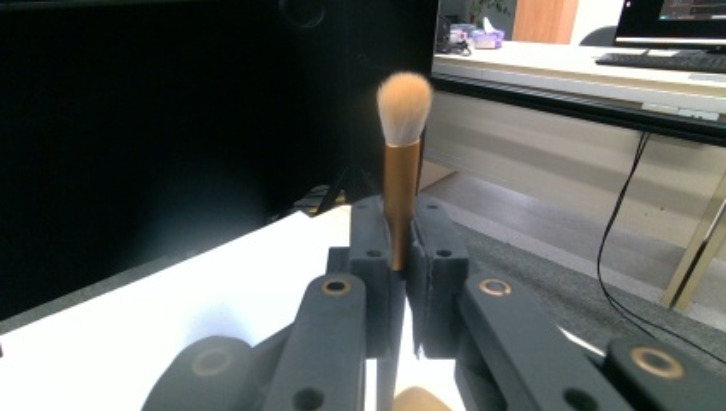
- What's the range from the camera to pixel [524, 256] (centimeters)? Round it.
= 149
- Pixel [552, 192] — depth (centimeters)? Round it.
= 137
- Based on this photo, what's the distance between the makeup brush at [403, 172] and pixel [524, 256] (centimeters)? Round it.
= 156
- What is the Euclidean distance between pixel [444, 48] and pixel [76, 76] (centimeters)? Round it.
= 130
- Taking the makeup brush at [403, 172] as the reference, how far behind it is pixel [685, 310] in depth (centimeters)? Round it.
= 112
